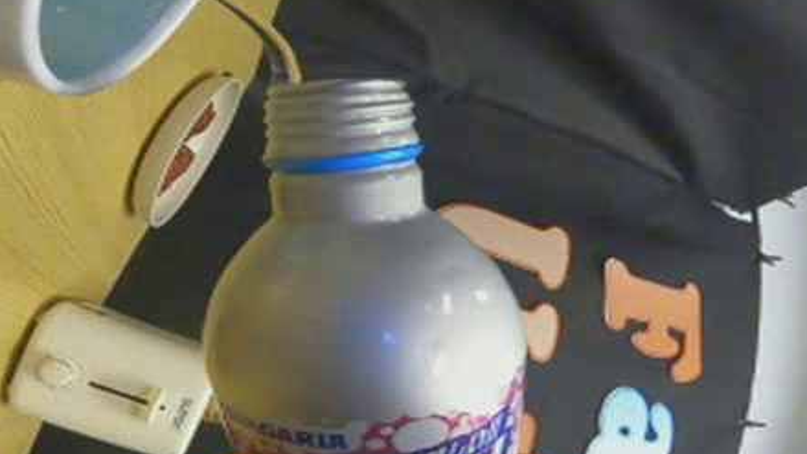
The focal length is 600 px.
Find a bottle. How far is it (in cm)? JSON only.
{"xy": [363, 320], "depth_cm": 9.6}
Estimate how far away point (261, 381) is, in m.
0.101
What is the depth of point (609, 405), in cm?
104.5
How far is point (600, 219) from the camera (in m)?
1.146
